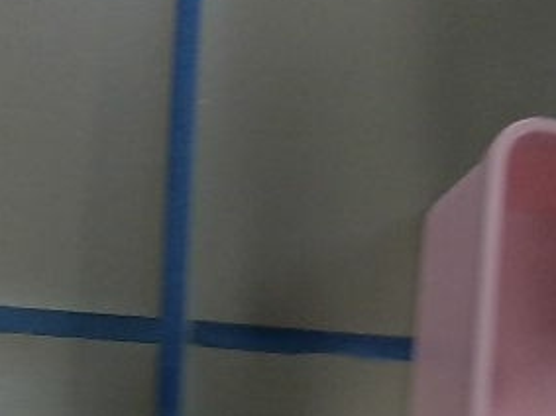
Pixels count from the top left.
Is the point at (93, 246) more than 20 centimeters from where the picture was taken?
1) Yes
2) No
1) Yes

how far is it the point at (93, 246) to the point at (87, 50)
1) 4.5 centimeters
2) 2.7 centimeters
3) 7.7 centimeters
3) 7.7 centimeters

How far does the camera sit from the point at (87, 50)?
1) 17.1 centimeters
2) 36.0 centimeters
2) 36.0 centimeters

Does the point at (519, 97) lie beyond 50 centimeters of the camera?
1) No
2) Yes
1) No

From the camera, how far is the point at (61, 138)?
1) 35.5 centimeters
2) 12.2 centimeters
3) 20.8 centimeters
1) 35.5 centimeters

